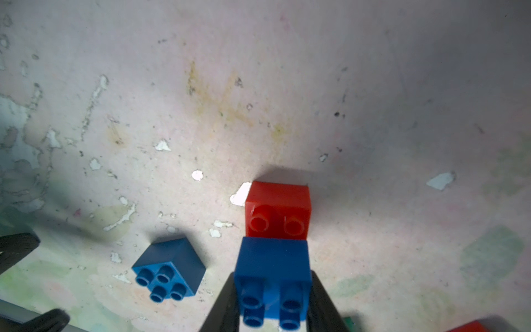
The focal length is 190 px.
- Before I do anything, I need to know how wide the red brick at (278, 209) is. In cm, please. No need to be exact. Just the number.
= 3
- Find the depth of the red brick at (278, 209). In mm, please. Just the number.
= 86
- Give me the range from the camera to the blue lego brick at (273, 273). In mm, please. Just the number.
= 75
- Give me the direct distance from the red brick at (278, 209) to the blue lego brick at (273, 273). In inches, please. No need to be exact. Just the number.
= 1
